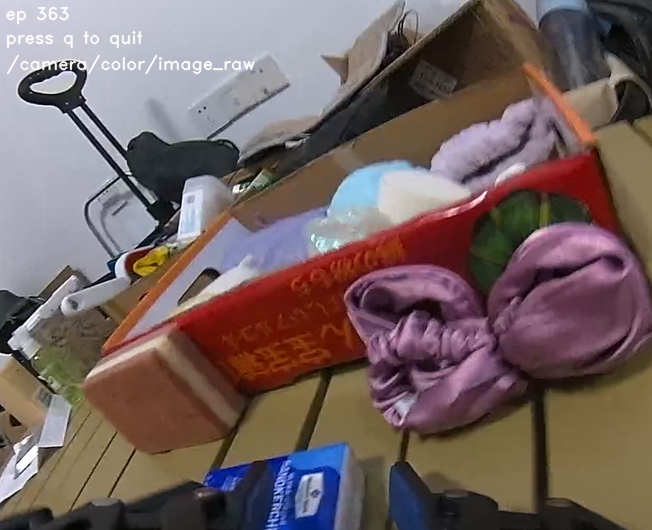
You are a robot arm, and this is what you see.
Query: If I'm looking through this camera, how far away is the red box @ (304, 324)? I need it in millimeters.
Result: 230 mm
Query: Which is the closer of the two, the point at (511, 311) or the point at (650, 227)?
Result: The point at (511, 311)
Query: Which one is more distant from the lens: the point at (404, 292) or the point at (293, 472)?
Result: The point at (404, 292)
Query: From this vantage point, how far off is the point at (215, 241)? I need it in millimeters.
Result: 443 mm
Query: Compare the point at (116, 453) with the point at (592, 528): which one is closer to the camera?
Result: The point at (592, 528)
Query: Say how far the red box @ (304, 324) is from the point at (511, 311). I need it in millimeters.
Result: 112 mm
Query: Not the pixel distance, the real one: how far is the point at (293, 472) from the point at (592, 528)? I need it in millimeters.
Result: 97 mm
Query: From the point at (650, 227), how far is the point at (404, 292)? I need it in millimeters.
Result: 141 mm
